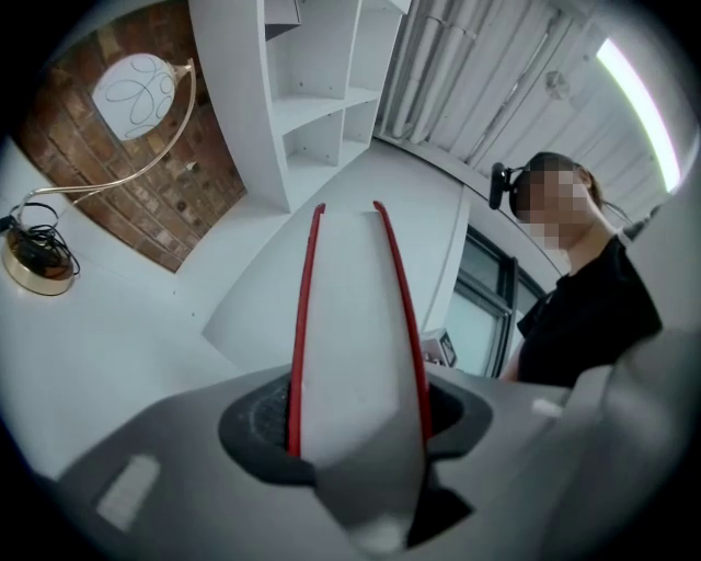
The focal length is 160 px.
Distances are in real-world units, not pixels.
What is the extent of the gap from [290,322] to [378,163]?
140.1cm

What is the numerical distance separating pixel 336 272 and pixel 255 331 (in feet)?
2.56

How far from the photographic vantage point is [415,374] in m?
0.08

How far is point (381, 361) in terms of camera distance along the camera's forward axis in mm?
82

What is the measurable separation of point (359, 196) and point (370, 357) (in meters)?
1.16

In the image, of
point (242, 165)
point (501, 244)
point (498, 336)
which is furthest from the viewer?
point (501, 244)

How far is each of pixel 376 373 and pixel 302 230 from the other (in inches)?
37.07

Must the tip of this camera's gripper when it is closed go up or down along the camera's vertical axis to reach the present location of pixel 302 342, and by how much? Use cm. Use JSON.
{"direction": "up", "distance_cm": 1.8}

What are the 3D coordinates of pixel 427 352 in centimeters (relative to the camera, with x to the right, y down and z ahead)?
(10.5, 10.6, 21.5)

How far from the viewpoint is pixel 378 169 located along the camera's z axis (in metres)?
1.21

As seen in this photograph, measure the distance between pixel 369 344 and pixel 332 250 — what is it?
0.215ft

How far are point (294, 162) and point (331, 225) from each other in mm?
749

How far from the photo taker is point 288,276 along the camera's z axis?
80.1 centimetres

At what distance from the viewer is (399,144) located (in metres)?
1.32

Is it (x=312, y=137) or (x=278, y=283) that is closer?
(x=312, y=137)

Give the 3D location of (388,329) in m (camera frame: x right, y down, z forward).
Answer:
(0.019, 0.029, 0.091)

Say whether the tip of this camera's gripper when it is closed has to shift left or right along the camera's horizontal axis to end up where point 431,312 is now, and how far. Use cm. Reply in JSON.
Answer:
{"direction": "right", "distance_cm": 40.3}

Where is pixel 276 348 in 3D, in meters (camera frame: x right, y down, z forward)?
(-0.358, 0.319, 0.679)

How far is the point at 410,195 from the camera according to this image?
1.15m

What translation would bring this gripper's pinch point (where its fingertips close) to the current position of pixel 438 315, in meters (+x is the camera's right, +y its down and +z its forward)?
(0.450, 0.143, 0.726)

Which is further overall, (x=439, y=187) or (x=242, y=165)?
(x=439, y=187)

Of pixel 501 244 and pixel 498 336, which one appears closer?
pixel 498 336

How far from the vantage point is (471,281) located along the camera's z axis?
1.26m

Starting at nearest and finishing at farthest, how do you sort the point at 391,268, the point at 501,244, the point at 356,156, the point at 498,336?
the point at 391,268
the point at 356,156
the point at 498,336
the point at 501,244

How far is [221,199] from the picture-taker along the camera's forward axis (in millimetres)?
517

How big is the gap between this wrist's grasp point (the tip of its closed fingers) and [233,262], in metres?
0.54

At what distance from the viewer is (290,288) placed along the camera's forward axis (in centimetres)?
78.2
